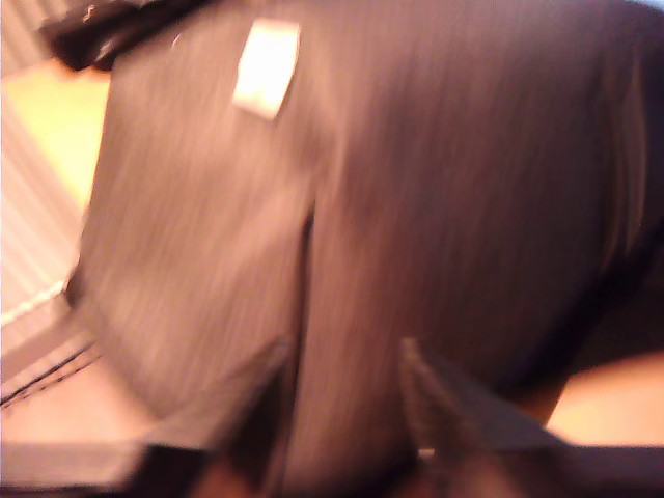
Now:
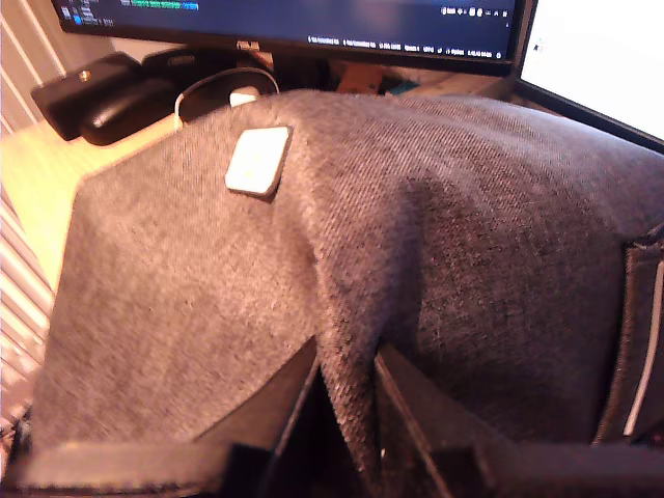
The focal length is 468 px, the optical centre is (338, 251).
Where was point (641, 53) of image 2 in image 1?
out of view
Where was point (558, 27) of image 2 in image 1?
out of view
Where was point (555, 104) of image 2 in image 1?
out of view
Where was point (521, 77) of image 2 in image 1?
out of view
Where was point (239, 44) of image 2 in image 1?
out of view
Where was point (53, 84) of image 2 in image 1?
[61, 19]
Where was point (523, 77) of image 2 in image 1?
out of view
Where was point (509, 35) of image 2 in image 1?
out of view
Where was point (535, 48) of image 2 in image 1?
out of view
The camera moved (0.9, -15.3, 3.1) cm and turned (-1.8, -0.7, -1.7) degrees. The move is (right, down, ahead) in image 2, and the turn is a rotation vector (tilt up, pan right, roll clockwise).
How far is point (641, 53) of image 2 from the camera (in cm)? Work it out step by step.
In image 1: out of view, so can't triangulate
Depth by eye ~ 39.3 cm
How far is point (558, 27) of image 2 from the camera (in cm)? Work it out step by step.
In image 1: out of view, so can't triangulate
Depth by eye ~ 44.4 cm
